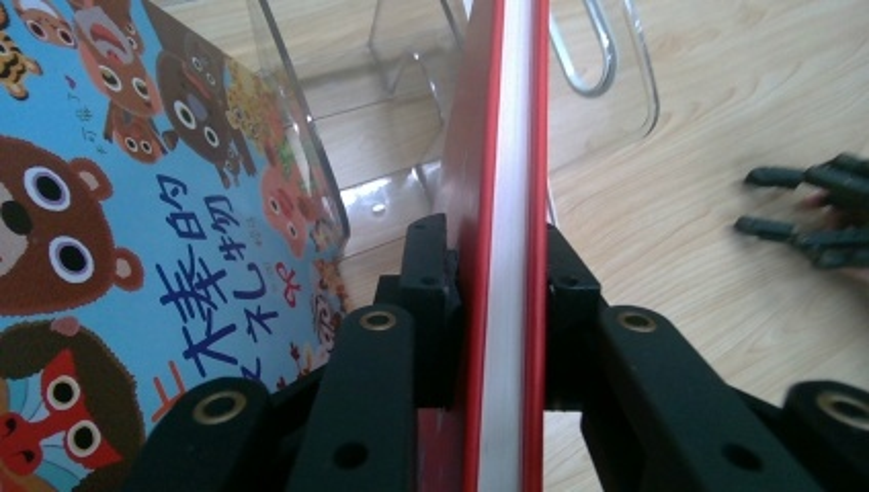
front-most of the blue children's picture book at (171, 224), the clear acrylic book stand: The blue children's picture book
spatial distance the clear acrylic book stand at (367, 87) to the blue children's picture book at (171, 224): 215 mm
